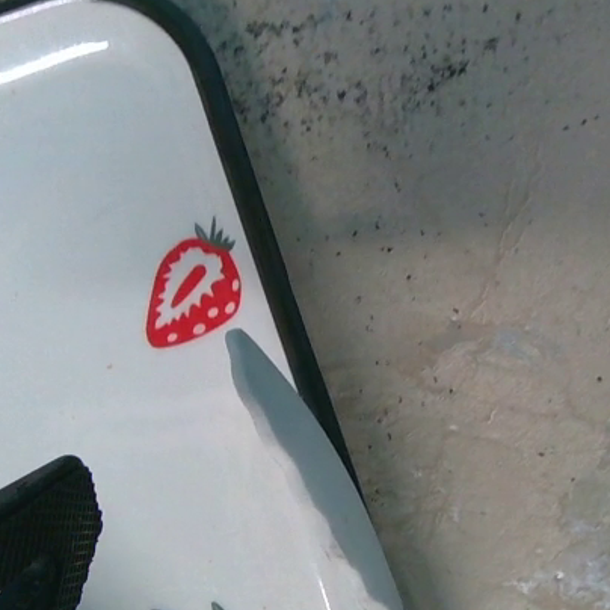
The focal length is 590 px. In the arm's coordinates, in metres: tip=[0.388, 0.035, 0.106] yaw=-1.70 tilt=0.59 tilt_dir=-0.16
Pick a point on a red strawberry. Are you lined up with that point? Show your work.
Red strawberry: at (195, 296)
Spot straight below the gripper: (376, 416)
Error right in the image ~ -0.060 m
Error up in the image ~ 0.040 m
Image right, in the arm's axes = (cos(yaw), sin(yaw)) = (cos(-1.70), sin(-1.70)) = (-0.129, -0.992)
Image up, in the arm's axes = (-sin(yaw), cos(yaw)) = (0.992, -0.129)
Move = error right * image right + error up * image up = -0.060 * (-0.129, -0.992) + 0.040 * (0.992, -0.129) = (0.047, 0.054) m
Goal = tip + move = (0.388, 0.035) + (0.047, 0.054) = (0.435, 0.089) m
Length of the move = sqrt(0.047**2 + 0.054**2) = 0.072 m
Lined up (within 0.02 m)? 0.072 >= 0.02, so no
